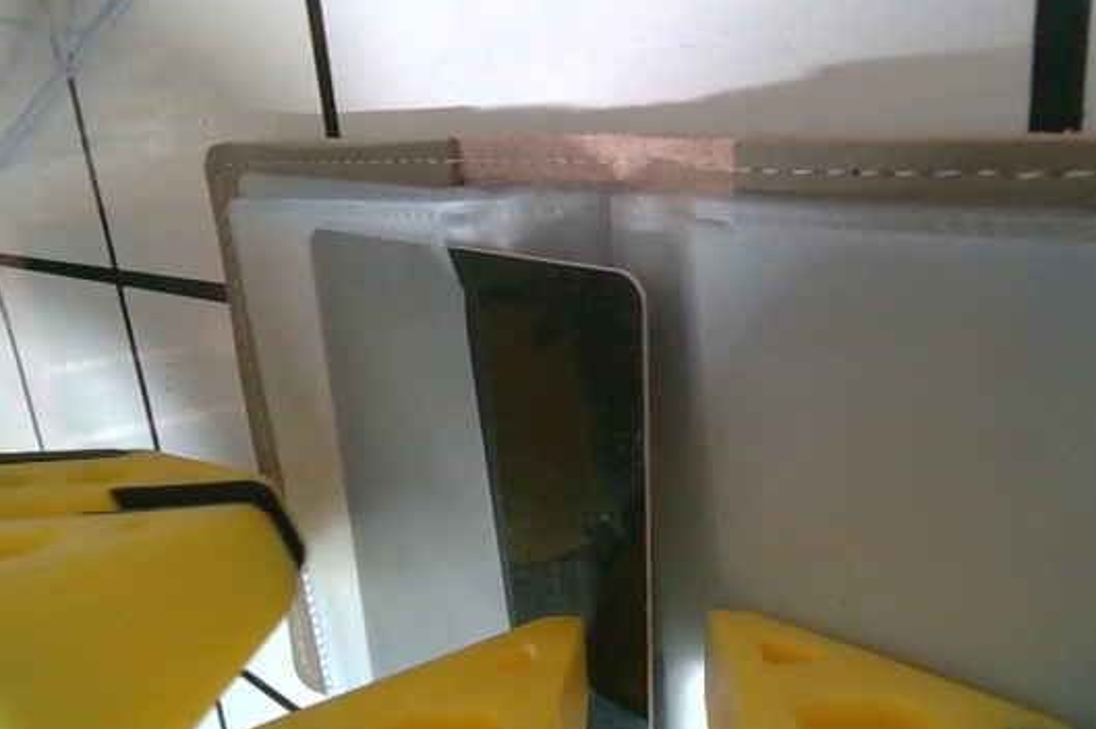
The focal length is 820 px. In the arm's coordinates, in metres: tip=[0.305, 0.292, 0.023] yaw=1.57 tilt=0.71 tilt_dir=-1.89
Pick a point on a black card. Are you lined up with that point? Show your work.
Black card: at (558, 471)
Spot straight below the gripper: (647, 656)
Gap right in the picture: about -0.009 m
Gap up in the picture: about 0.022 m
Picture right, in the arm's axes = (cos(yaw), sin(yaw)) = (cos(1.57), sin(1.57)) = (0.001, 1.000)
Picture up, in the arm's axes = (-sin(yaw), cos(yaw)) = (-1.000, 0.001)
Move = gap right * picture right + gap up * picture up = -0.009 * (0.001, 1.000) + 0.022 * (-1.000, 0.001) = (-0.022, -0.009) m
Goal = tip + move = (0.305, 0.292) + (-0.022, -0.009) = (0.283, 0.283) m
Length of the move = sqrt((-0.022)^2 + (-0.009)^2) = 0.024 m
Lined up (within 0.02 m)? 0.024 >= 0.02, so no
